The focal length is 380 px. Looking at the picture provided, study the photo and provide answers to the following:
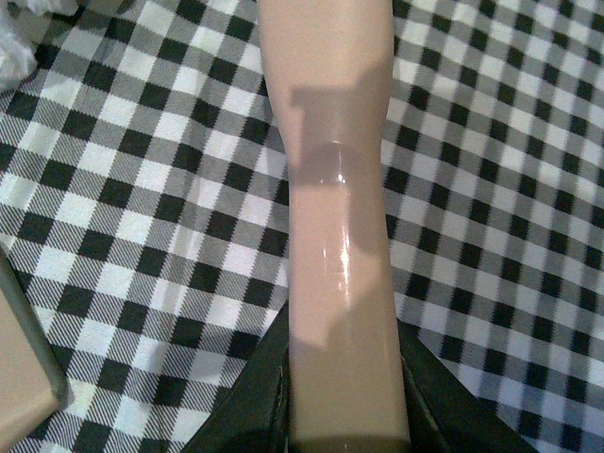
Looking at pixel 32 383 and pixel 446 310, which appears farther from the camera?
pixel 446 310

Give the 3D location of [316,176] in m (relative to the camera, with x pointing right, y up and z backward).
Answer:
(0.003, 0.013, -0.086)

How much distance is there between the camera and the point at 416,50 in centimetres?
16.9

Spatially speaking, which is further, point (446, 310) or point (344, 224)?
point (446, 310)

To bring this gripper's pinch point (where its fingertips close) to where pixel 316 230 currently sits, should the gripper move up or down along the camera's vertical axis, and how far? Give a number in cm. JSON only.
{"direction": "up", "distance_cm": 2.3}

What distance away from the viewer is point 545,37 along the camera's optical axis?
7.26 inches

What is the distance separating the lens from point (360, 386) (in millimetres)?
71

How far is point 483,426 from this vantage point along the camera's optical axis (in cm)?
6.2

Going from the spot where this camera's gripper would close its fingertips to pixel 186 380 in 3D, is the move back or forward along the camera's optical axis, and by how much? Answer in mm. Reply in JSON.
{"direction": "forward", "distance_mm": 29}

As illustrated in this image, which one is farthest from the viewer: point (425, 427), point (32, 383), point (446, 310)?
point (446, 310)

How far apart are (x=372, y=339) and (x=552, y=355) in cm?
13.4

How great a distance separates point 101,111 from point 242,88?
5.2cm

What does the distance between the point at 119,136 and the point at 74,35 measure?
0.134 feet

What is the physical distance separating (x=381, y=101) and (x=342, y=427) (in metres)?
0.076

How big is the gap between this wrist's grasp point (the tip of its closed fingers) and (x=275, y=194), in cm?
6.0

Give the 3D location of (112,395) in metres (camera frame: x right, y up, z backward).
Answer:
(-0.063, -0.055, -0.124)

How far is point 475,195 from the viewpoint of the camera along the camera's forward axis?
16.5 cm

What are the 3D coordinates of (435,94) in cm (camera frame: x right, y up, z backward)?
(6.0, 6.1, -16.7)

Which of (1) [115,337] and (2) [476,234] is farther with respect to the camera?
(2) [476,234]

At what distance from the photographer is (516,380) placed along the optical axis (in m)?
0.157

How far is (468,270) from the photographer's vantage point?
15.9 cm

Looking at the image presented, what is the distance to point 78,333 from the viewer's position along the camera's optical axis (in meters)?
0.125

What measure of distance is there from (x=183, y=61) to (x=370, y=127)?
9.0cm

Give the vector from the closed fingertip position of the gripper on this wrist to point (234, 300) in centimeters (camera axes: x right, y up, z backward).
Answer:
(-3.2, -0.3, -3.5)

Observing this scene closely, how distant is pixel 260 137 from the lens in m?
0.145

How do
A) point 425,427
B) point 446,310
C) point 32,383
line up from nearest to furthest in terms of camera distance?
point 425,427 → point 32,383 → point 446,310

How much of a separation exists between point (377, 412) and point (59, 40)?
158 millimetres
